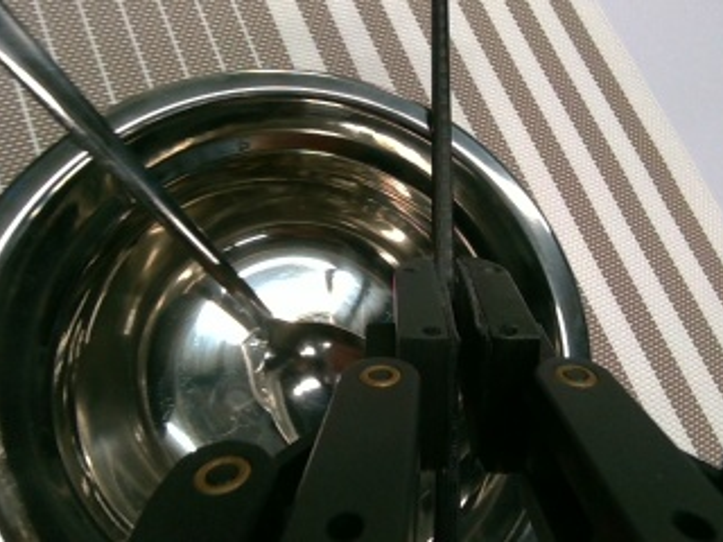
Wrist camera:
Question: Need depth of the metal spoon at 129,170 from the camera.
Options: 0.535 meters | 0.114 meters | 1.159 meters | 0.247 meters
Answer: 0.114 meters

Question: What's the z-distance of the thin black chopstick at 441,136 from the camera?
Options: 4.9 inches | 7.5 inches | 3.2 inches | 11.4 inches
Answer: 4.9 inches

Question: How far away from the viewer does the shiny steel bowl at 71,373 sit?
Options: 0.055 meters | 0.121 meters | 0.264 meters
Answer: 0.121 meters

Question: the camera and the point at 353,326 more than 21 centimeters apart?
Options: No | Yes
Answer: No

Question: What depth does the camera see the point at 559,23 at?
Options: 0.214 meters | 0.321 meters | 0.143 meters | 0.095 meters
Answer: 0.214 meters

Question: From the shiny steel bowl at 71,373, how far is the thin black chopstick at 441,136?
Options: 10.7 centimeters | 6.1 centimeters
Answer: 10.7 centimeters

